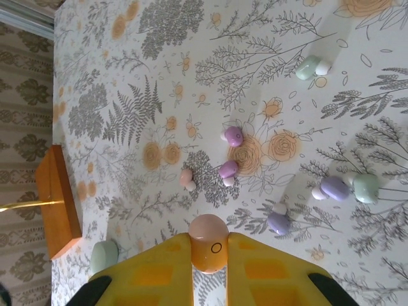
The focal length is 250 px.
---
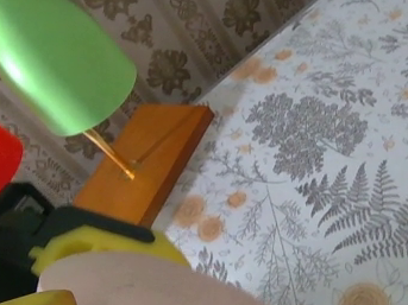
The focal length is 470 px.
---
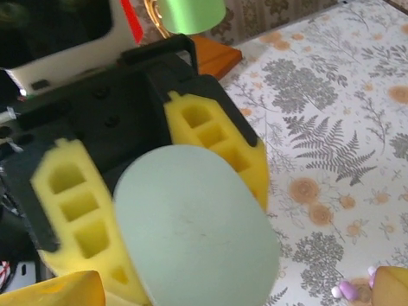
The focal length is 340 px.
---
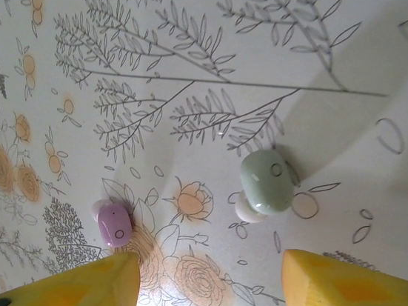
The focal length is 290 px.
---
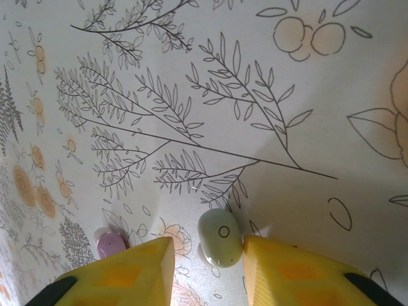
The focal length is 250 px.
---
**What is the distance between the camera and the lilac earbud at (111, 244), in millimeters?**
around 139 millimetres

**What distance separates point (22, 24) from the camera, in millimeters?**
around 153 millimetres

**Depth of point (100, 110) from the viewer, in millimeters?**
around 130 millimetres

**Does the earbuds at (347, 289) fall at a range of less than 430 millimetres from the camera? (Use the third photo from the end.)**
yes

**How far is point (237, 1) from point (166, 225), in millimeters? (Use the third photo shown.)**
around 695 millimetres

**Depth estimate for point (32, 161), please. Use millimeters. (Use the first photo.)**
around 610 millimetres

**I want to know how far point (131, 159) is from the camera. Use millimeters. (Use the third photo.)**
around 169 millimetres

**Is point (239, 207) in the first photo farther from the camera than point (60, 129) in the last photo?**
yes

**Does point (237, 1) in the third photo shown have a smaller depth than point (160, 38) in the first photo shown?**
no

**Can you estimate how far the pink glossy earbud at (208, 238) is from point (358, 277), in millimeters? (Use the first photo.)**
around 172 millimetres

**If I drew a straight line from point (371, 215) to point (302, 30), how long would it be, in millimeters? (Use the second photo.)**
around 314 millimetres

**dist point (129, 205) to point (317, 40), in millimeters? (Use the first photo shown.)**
around 322 millimetres

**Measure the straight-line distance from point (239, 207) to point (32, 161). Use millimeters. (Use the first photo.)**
around 583 millimetres

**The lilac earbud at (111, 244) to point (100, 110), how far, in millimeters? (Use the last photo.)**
around 74 millimetres

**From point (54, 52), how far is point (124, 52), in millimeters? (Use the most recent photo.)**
around 61 millimetres

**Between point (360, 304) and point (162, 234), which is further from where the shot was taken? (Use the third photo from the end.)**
point (360, 304)

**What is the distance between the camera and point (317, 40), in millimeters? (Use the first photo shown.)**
around 217 millimetres

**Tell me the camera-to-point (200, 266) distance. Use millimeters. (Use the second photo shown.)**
around 448 millimetres

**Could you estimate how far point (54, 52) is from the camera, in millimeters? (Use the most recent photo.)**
around 141 millimetres

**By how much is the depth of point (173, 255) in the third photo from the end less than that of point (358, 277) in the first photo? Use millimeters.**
95 millimetres

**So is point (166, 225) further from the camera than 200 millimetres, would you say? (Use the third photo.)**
no

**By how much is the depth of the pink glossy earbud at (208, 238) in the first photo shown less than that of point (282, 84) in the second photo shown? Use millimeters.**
474 millimetres

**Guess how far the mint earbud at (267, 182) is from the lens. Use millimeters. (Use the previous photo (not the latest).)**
around 91 millimetres

